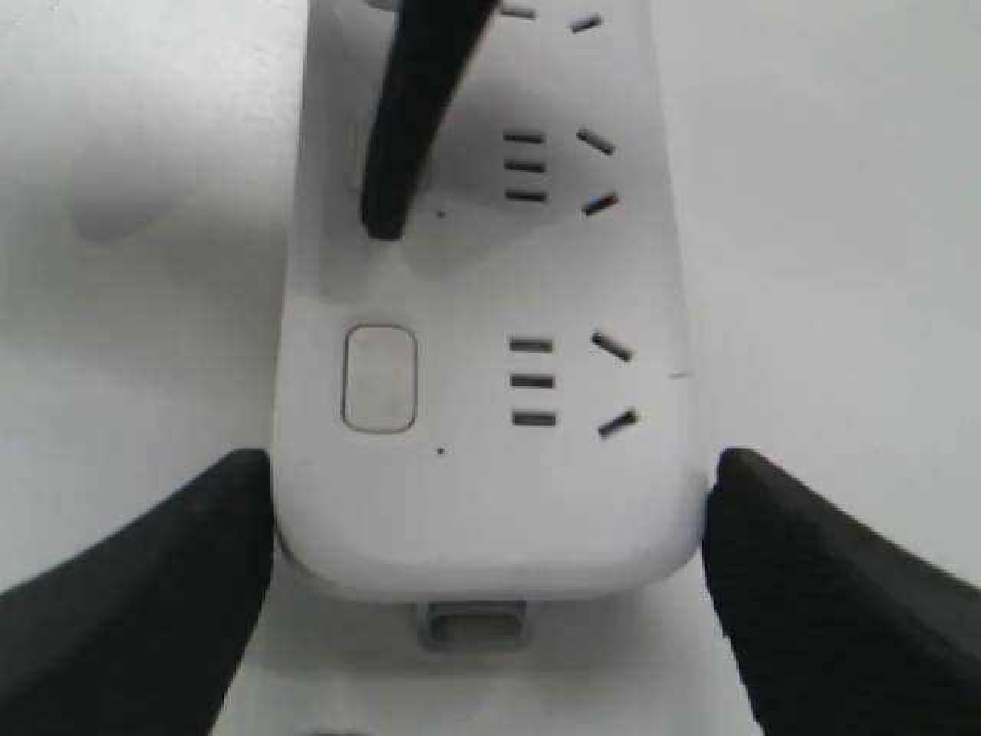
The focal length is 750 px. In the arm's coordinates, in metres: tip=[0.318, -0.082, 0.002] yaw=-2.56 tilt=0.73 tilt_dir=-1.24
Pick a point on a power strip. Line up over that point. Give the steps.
Power strip: pixel (477, 491)
Going straight down, the gripper lands at: (498, 535)
Offset right in the image ≈ -0.005 m
Offset up in the image ≈ 0.005 m
Image right, in the arm's axes = (cos(yaw), sin(yaw)) = (cos(-2.56), sin(-2.56)) = (-0.836, -0.549)
Image up, in the arm's axes = (-sin(yaw), cos(yaw)) = (0.549, -0.836)
Move = offset right · image right + offset up · image up = -0.005 · (-0.836, -0.549) + 0.005 · (0.549, -0.836) = (0.007, -0.001) m
Goal = tip + move = (0.318, -0.082) + (0.007, -0.001) = (0.325, -0.083) m
Distance to move = √(0.007² + (-0.001)²) = 0.007 m
Lined up before moving (within 0.02 m)? 0.007 < 0.02, so yes
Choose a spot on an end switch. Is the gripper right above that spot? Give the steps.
End switch: pixel (379, 379)
Going straight down, the gripper lands at: (498, 535)
Offset right in the image ≈ -0.020 m
Offset up in the image ≈ 0.022 m
Image right, in the arm's axes = (cos(yaw), sin(yaw)) = (cos(-2.56), sin(-2.56)) = (-0.836, -0.549)
Image up, in the arm's axes = (-sin(yaw), cos(yaw)) = (0.549, -0.836)
Move = offset right · image right + offset up · image up = -0.020 · (-0.836, -0.549) + 0.022 · (0.549, -0.836) = (0.029, -0.007) m
Goal = tip + move = (0.318, -0.082) + (0.029, -0.007) = (0.347, -0.089) m
Distance to move = √(0.029² + (-0.007)²) = 0.030 m
Lined up (within 0.02 m)? 0.030 ≥ 0.02, so no
